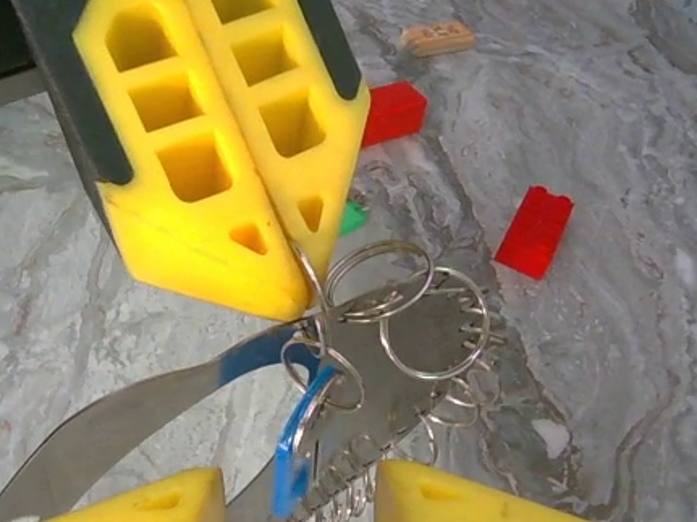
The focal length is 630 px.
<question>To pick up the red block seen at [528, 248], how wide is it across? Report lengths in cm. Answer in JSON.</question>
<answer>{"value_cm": 3.0}</answer>
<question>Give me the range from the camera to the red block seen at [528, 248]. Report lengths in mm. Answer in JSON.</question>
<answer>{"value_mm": 392}</answer>
